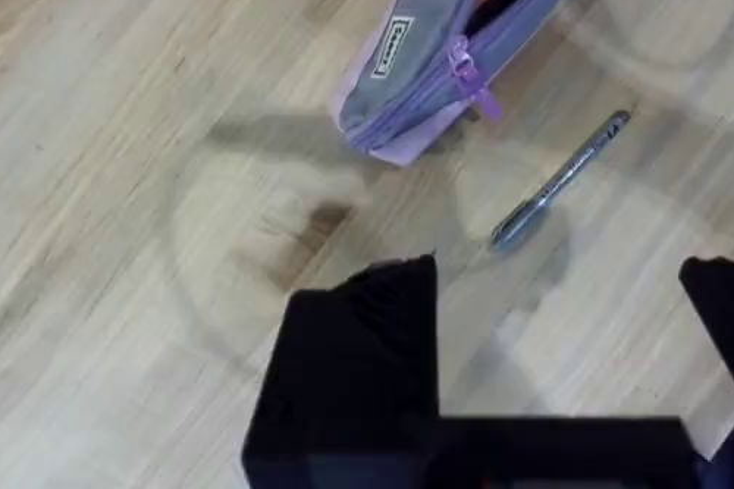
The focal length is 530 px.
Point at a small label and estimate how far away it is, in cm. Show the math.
Position in the image: (400, 27)
Edges: (376, 79), (403, 17)
Span in pixels = sqrt((403 - 376)^2 + (79 - 17)^2) = 68 px
Physical span: about 4.0 cm
Distance from the camera = focal length * physical span / span in pixels = 530 * 4.0 / 68 = 31.2 cm
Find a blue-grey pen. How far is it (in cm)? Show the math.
Position in the image: (523, 219)
Edges: (493, 248), (628, 113)
Span in pixels = sqrt((628 - 493)^2 + (248 - 113)^2) = 191 px
Physical span: about 14.3 cm
Distance from the camera = focal length * physical span / span in pixels = 530 * 14.3 / 191 = 39.7 cm
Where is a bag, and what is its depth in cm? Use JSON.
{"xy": [470, 6], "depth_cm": 28.3}
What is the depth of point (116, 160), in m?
0.35
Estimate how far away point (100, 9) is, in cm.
34.0
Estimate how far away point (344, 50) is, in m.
0.37
